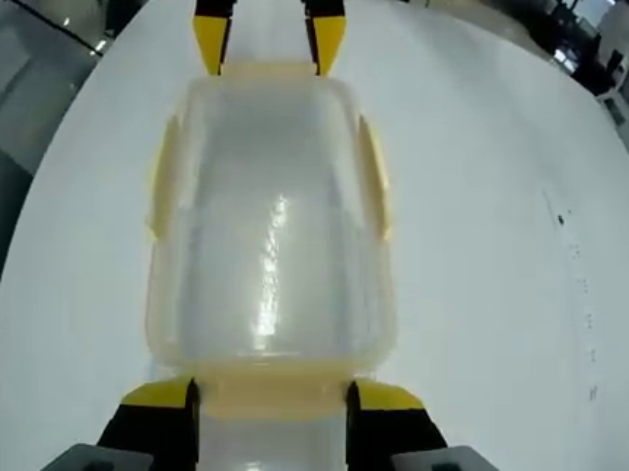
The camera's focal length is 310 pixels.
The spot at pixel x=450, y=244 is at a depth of 245 millimetres.
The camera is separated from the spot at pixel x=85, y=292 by 180 millimetres.
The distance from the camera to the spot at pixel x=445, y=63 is 383 millimetres.
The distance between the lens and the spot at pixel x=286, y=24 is 362 millimetres.
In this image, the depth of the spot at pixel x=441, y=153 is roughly 289 millimetres.
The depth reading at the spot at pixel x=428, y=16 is 470 millimetres.
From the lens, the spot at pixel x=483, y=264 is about 243 millimetres away.
